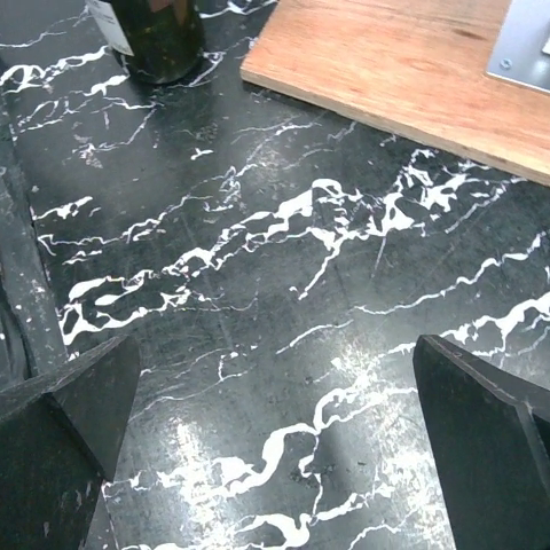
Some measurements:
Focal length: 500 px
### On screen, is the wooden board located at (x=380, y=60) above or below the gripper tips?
above

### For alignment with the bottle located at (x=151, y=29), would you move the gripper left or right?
left

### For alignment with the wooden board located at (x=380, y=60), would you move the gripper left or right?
right

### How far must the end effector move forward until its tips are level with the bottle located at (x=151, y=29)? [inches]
10.8 in

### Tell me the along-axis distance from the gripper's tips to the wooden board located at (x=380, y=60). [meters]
0.283 m

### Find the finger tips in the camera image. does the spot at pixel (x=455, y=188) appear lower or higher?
higher

